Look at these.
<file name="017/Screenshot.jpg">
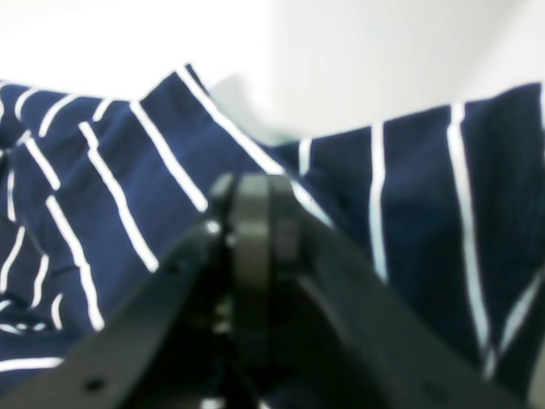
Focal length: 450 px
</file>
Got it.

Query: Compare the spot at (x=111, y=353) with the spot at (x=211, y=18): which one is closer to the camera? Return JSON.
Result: {"answer": "spot at (x=111, y=353)"}
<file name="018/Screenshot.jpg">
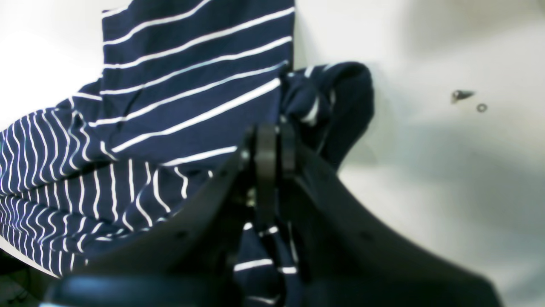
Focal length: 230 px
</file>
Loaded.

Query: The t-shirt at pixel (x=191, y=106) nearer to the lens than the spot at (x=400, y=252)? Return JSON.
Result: {"answer": false}
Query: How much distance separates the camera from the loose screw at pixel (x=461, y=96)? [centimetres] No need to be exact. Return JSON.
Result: {"answer_cm": 14}
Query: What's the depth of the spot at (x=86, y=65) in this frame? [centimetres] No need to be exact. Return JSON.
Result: {"answer_cm": 26}
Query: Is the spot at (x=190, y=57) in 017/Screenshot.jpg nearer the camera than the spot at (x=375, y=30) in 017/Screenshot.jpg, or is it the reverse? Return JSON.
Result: {"answer": "spot at (x=375, y=30) in 017/Screenshot.jpg"}
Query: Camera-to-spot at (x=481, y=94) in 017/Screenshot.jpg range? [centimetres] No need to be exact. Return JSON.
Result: {"answer_cm": 17}
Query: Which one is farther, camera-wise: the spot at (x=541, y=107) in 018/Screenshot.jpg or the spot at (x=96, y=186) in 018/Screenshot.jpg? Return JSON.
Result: {"answer": "spot at (x=96, y=186) in 018/Screenshot.jpg"}
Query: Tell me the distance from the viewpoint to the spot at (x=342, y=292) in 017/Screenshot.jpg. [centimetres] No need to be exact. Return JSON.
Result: {"answer_cm": 8}
